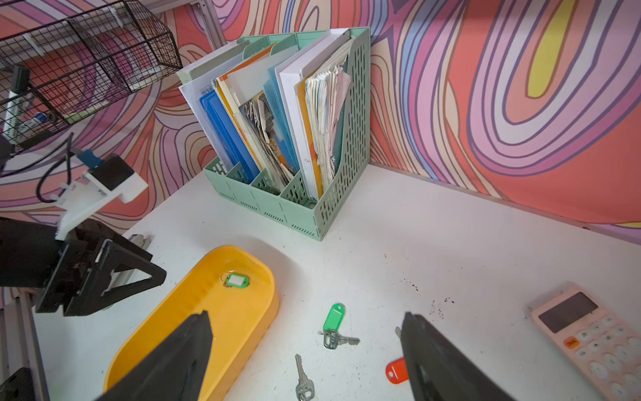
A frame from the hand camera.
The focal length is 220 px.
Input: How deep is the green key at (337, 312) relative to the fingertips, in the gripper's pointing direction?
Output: 0.187 m or so.
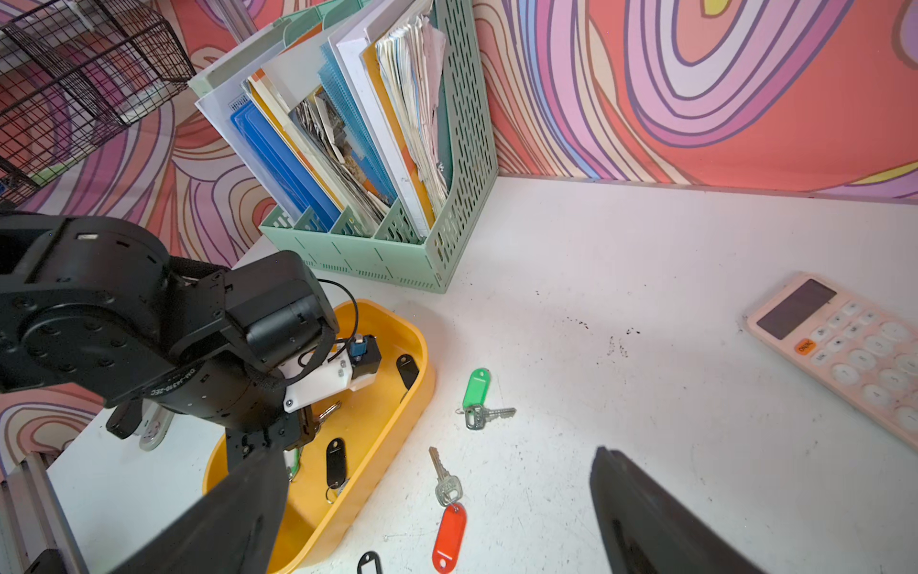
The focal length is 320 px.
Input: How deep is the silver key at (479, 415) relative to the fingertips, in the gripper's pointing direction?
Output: 0.188 m or so.
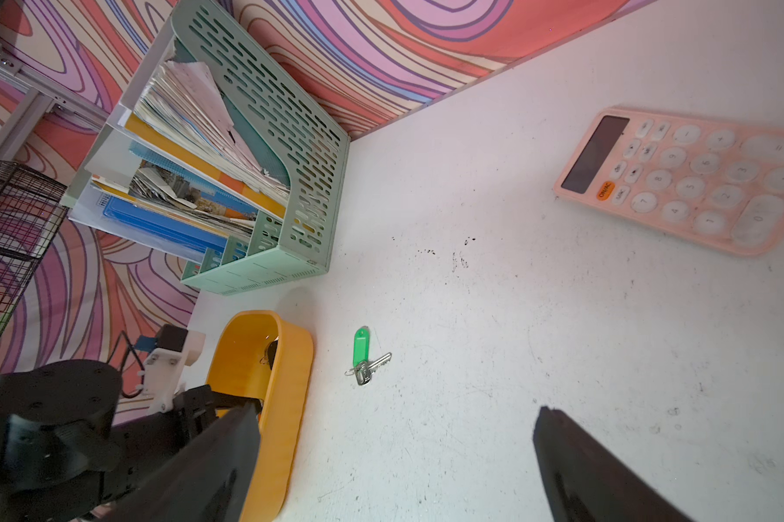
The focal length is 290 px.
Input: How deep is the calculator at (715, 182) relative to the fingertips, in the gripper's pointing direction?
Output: 0.151 m or so.
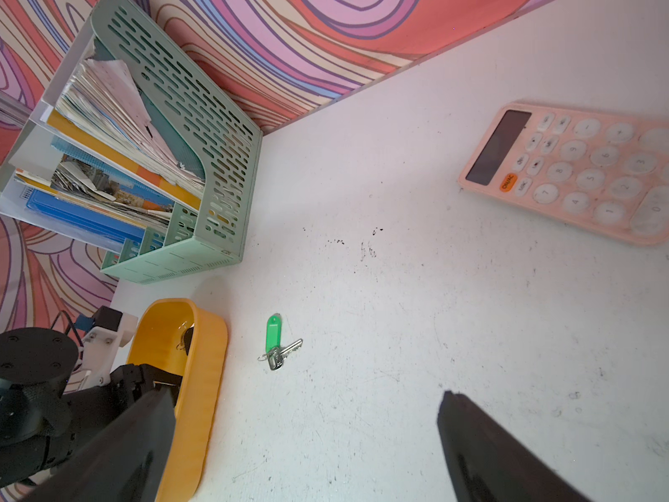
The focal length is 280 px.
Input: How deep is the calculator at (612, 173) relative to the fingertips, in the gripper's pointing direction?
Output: 0.151 m or so.
